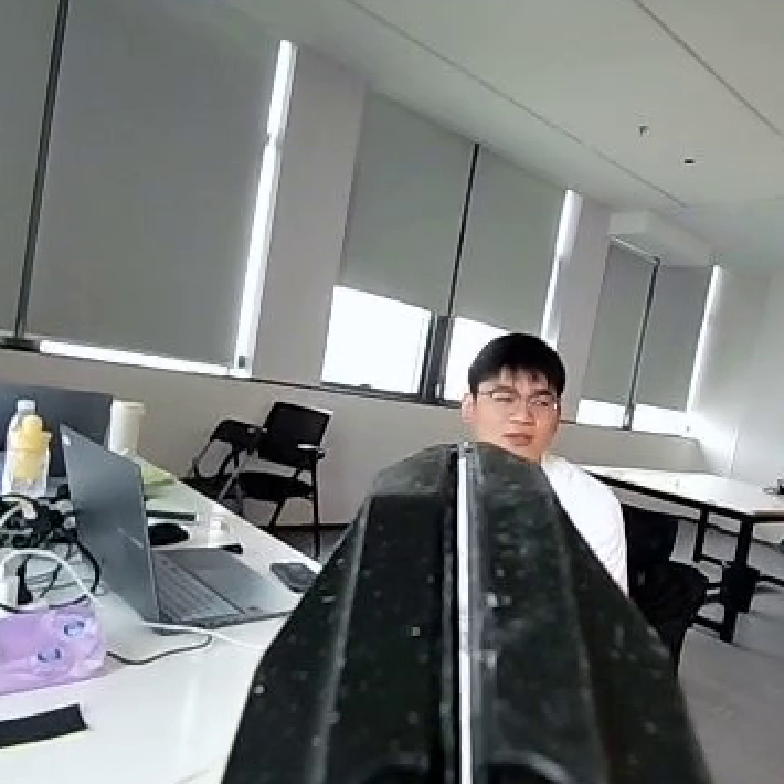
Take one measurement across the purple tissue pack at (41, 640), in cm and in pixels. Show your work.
True size: about 8.4 cm
Edges: (37, 610), (49, 686)
Apparent size = sqrt((49 - 37)^2 + (686 - 610)^2) = 77 px
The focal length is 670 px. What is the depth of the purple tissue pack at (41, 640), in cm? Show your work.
Depth = focal length * true size / apparent size = 670 * 8.4 / 77 = 73.1 cm
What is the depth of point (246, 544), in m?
1.352
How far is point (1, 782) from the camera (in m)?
0.581
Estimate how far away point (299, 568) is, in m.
1.259
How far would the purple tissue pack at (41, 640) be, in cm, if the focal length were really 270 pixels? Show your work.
Depth = focal length * true size / apparent size = 270 * 8.4 / 77 = 29.5 cm
